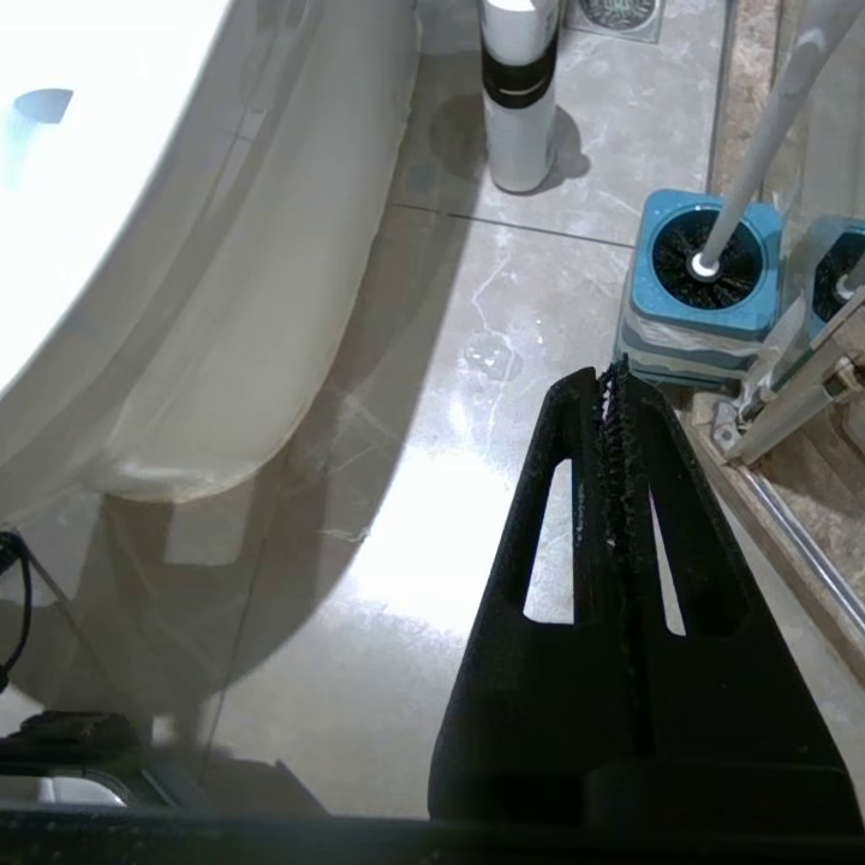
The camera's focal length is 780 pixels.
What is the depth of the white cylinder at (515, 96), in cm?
59.9
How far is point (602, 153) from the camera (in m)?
0.739
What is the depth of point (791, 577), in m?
0.614
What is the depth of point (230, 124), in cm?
34.1
